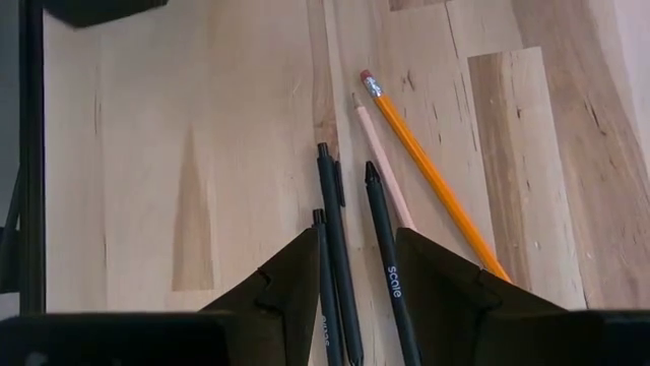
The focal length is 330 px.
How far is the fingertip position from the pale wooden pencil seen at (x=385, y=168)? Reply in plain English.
Distance from the fingertips to the pale wooden pencil seen at (x=385, y=168): 0.107 m.
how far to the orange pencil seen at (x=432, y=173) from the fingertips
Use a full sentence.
The separation between the fingertips and the orange pencil seen at (x=432, y=173) measures 0.111 m.
